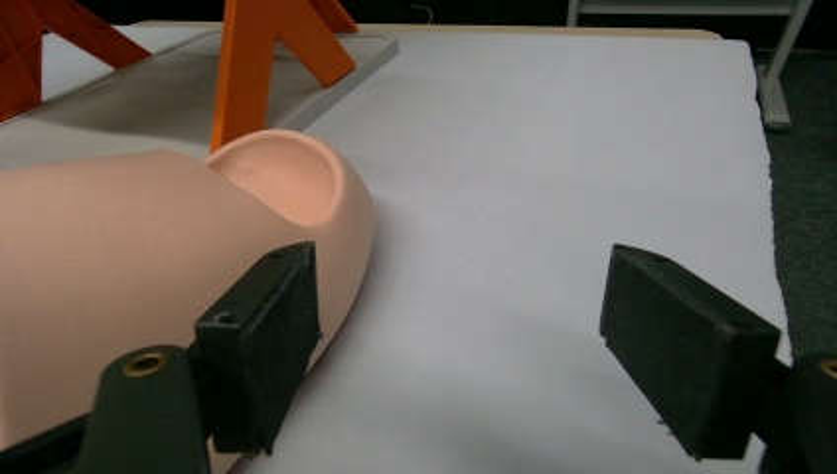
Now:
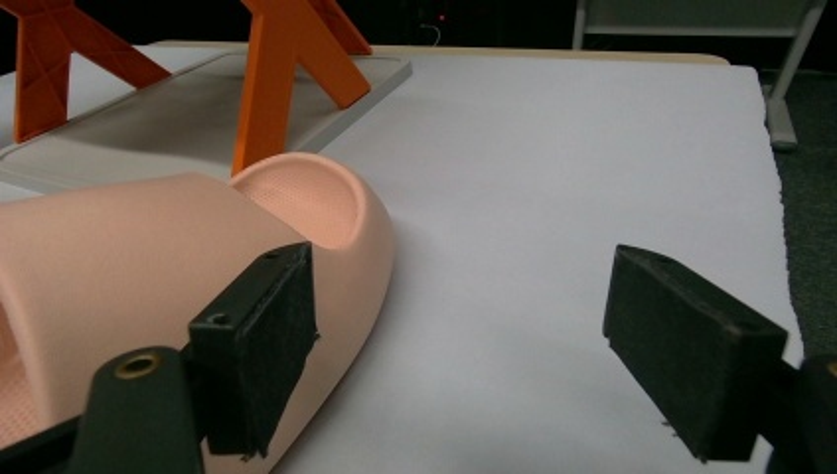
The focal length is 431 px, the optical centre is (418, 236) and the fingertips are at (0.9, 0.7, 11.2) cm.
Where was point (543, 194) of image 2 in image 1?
[529, 173]
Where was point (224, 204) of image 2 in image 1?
[198, 183]
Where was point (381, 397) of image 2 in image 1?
[367, 379]
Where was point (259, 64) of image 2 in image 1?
[235, 41]
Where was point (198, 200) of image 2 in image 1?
[165, 176]
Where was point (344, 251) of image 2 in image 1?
[320, 229]
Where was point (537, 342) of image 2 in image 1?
[527, 326]
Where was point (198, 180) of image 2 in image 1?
[169, 158]
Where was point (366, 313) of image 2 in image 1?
[344, 292]
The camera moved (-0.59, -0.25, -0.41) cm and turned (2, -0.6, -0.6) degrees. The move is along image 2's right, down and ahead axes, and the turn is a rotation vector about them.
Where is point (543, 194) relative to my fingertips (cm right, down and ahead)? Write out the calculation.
In image 1: (529, 173)
Lens distortion: small
With the camera's turn undone = (529, 173) rotated by (-2, 0.6, 0.6) degrees = (534, 189)
Parallax in x = 534 - 543 = -9 px, too small to triangulate
Estimated depth ≈ 22.6 cm
Right of the camera = (x - centre x) × depth / focal length = (543 - 418) × 22.6 / 431 = 6.6 cm
Down from the camera = (y - centre y) × depth / focal length = (194 - 236) × 22.6 / 431 = -2.2 cm
Offset = (right, down, depth) - fingertips = (6.6, -2.2, 22.6) - (0.9, 0.7, 11.2) = (5.7, -2.9, 11.4) cm
Is that point where the fingertips would close? no
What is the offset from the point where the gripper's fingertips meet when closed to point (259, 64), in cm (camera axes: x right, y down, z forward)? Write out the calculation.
In image 1: (235, 41)
Lens distortion: small
With the camera's turn undone = (235, 41) rotated by (-2, 0.6, 0.6) degrees = (245, 58)
Parallax in x = 245 - 259 = -14 px
Pixels from centre = 245 - 418 = -173 px
Depth = (focal length × move right - pixels from centre × move ahead) / parallax = (431 × (-0.59) - (-173) × (-0.41)) / (-14) = (-254.29 - 70.93) / (-14) = -325.22 / (-14) = 23.2 cm
Right of the camera = (x - centre x) × depth / focal length = (259 - 418) × 23.2 / 431 = -8.6 cm
Down from the camera = (y - centre y) × depth / focal length = (64 - 236) × 23.2 / 431 = -9.3 cm
Offset = (right, down, depth) - fingertips = (-8.6, -9.3, 23.2) - (0.9, 0.7, 11.2) = (-9.5, -10.0, 12.0) cm
Is that point where the fingertips would close? no
